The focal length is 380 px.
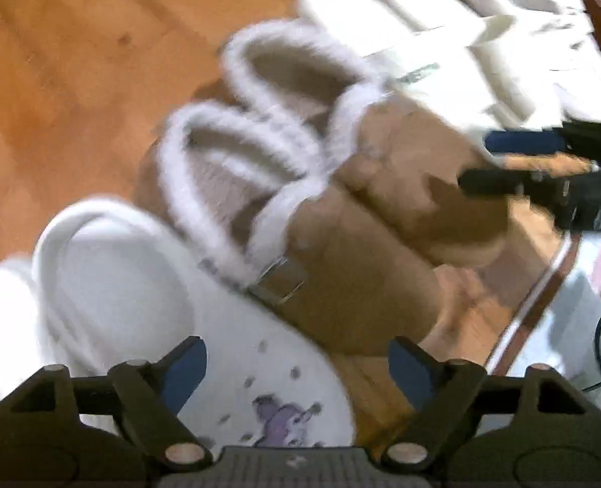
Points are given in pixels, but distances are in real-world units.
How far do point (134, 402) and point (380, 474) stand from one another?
0.06 metres

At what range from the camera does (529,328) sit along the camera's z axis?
31.6 centimetres

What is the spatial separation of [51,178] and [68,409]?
0.38 meters

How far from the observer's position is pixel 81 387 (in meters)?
0.08

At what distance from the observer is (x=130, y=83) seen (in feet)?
1.26

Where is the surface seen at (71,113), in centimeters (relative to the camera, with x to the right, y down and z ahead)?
(-27.3, -15.8, 36.5)

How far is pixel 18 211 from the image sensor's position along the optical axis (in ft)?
1.09

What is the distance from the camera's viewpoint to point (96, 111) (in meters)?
0.37

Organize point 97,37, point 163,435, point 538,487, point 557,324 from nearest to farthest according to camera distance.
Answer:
point 538,487
point 163,435
point 557,324
point 97,37

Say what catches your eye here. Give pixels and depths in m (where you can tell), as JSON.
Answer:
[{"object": "wooden floor", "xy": [12, 95], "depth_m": 0.355}, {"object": "white clog", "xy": [129, 297]}]

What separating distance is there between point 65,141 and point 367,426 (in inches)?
17.19

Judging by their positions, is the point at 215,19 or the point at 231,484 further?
the point at 215,19

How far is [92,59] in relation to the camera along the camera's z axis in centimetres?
38.2

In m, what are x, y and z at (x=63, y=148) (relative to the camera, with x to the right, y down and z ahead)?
(-0.272, -0.111, 0.356)

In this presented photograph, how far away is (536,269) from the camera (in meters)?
0.33

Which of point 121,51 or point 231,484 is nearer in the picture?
point 231,484

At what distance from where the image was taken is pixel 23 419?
0.06 m

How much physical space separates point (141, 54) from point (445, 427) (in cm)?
48.7
